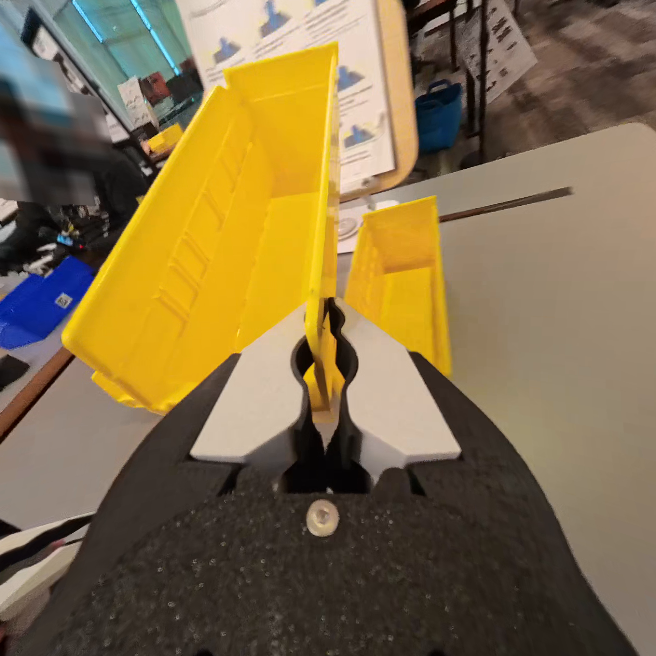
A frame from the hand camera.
measured depth of the spot at (293, 336) (inches): 4.0
camera-to-spot at (638, 113) distance (inches): 56.5
range to the spot at (603, 24) (inches): 89.9
farther from viewpoint the spot at (28, 298) vs the spot at (120, 272): spot at (28, 298)
range the spot at (293, 336) to the spot at (603, 24) (inches): 159.4
the spot at (604, 404) depth estimate (inches): 9.9
